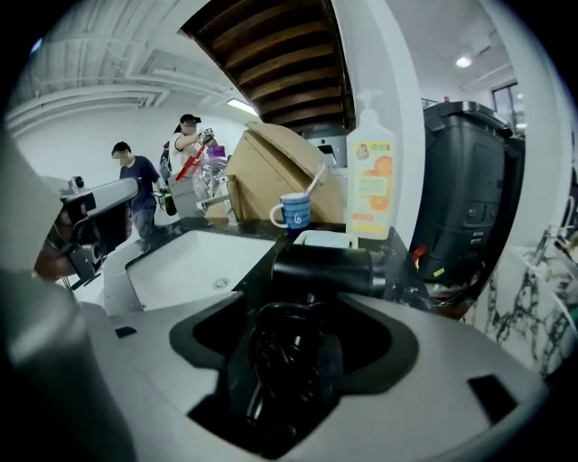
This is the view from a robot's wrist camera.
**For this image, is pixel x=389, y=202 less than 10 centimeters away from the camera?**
no

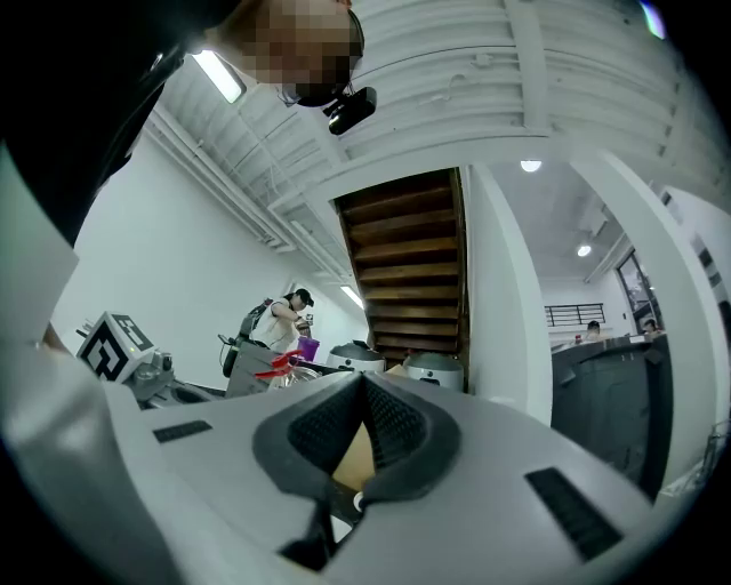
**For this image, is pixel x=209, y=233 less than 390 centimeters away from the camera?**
yes

